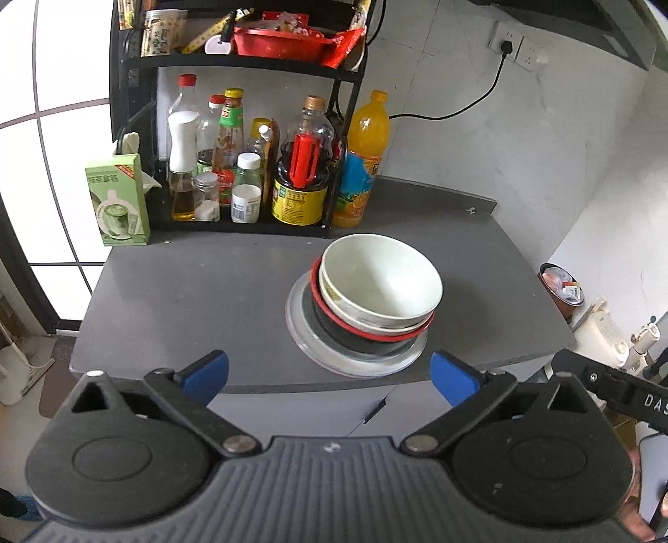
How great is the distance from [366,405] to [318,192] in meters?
0.405

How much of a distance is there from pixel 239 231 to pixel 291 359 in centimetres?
28.4

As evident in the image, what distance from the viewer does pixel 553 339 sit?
584 mm

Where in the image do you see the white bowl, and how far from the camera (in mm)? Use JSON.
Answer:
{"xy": [380, 283], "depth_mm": 462}

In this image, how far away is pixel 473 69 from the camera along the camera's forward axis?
1.930 ft

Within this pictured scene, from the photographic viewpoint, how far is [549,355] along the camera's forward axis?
0.587 meters

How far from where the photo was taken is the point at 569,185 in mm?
910

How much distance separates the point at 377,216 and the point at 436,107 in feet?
1.071

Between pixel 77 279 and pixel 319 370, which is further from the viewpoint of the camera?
pixel 77 279

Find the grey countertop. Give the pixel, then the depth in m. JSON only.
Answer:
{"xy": [188, 300], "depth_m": 0.453}

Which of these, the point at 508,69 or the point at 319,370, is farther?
the point at 508,69

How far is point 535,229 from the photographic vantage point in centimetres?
105.9

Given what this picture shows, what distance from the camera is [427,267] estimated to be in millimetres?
420

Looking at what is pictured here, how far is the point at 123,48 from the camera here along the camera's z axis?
32.3 centimetres

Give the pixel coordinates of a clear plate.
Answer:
(354, 363)

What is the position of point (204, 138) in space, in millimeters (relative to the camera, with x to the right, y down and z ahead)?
(-245, -273, 530)

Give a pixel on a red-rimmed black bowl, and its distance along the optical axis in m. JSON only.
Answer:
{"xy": [367, 338], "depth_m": 0.353}

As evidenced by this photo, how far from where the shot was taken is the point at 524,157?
0.802 m

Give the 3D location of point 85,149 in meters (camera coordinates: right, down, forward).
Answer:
(-0.628, -0.330, 0.563)

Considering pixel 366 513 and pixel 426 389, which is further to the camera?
pixel 426 389

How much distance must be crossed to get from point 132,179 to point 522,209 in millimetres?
1165
